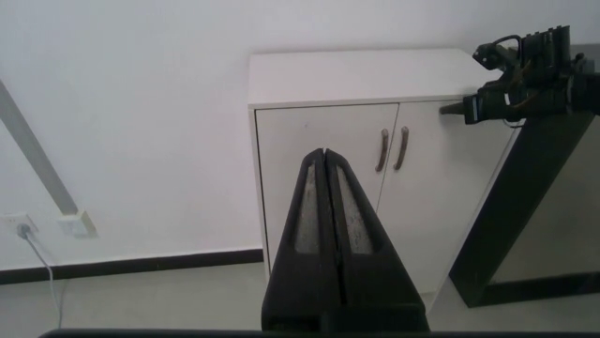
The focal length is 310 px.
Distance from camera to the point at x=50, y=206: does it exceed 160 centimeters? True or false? false
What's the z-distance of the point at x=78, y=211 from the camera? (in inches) 42.3 inches
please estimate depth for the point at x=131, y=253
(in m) 1.231 meters
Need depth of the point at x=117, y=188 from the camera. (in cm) 103.7 centimeters
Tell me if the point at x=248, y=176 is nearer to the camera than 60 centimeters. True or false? false
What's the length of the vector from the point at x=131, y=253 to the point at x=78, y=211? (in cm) 26.4 centimeters
